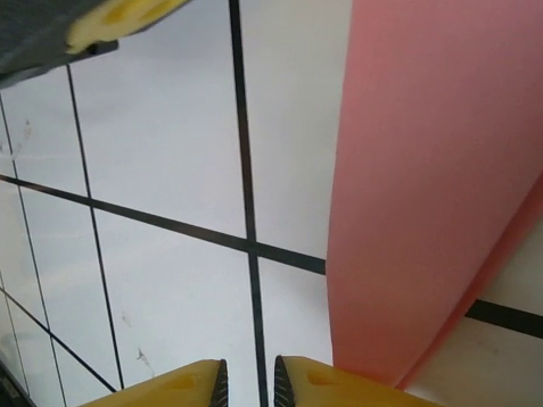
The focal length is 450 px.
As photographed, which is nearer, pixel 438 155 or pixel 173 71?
pixel 438 155

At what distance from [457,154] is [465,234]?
0.044 feet

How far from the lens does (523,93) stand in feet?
0.213

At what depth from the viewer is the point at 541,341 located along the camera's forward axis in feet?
0.247

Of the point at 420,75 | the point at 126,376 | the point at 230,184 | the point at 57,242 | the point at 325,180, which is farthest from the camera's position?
the point at 57,242

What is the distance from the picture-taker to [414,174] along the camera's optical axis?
7.8cm

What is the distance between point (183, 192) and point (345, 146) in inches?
2.58

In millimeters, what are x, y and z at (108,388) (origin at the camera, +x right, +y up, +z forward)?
(-85, -96, 225)

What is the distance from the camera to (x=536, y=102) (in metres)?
0.064

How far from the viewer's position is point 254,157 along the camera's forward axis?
0.112 m

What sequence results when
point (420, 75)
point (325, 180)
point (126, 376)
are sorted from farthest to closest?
point (126, 376)
point (325, 180)
point (420, 75)

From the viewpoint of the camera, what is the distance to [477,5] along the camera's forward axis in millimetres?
66

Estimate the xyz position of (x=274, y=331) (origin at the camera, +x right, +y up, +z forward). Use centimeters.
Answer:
(0.1, -3.5, 12.2)

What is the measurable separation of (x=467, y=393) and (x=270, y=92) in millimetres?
74

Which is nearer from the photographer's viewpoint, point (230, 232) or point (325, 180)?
point (325, 180)

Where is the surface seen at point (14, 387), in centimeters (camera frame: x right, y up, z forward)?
(-24.5, -17.5, 40.5)

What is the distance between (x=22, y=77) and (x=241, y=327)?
3.46 inches

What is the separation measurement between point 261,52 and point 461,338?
2.86 inches

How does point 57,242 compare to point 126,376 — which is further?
point 57,242

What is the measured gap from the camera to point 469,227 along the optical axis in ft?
0.244

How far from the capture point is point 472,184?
0.237ft

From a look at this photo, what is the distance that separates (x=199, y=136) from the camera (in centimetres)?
12.6
